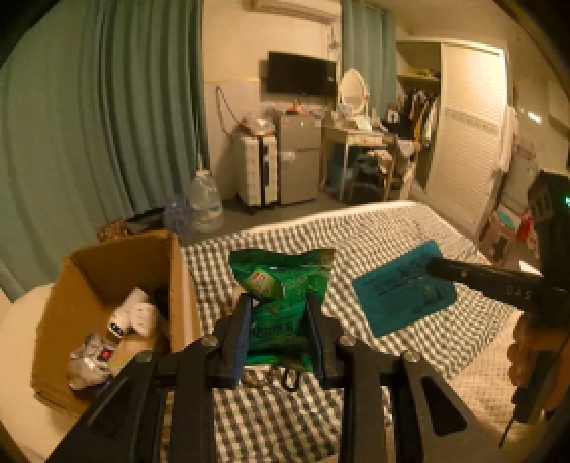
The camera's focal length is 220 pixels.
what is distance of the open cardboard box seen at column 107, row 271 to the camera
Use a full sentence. The camera depth at the open cardboard box seen at column 107, row 271 is 11.4 inches.
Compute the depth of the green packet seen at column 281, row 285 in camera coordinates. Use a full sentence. Along the camera's viewing axis, the green packet seen at column 281, row 285 is 4.2 inches out.
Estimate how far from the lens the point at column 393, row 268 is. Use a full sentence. From the viewpoint of this photo, the point at column 393, row 268 is 7.1 inches away.
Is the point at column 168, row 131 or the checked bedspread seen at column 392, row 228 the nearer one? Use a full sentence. Comparing the point at column 168, row 131 and the checked bedspread seen at column 392, row 228, the smaller distance from the camera belongs to the checked bedspread seen at column 392, row 228.
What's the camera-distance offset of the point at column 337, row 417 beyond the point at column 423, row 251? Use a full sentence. The point at column 337, row 417 is more remote from the camera than the point at column 423, row 251 by 1.9 inches.
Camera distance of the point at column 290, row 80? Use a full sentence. The point at column 290, row 80 has a depth from the camera of 60.3 inches.
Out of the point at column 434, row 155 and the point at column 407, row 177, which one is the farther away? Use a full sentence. Of the point at column 434, row 155 and the point at column 407, row 177, the more remote from the camera is the point at column 434, row 155.
